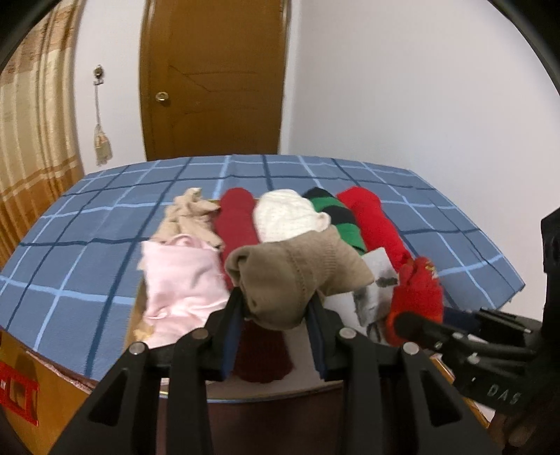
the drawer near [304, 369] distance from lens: 15.5 centimeters.
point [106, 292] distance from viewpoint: 19.0 centimeters.
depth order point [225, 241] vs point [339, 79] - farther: Point [339, 79].
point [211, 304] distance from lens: 16.9 centimeters.
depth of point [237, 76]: 99.9 centimeters.
